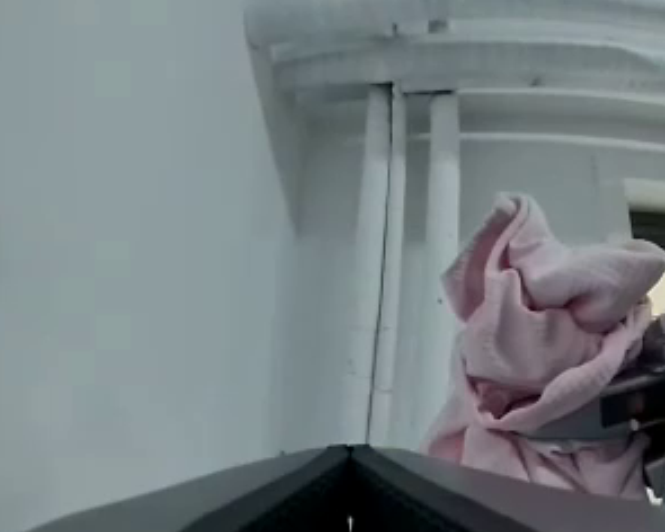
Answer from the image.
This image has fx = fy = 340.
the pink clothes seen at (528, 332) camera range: 20cm.
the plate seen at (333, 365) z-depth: Not in view.
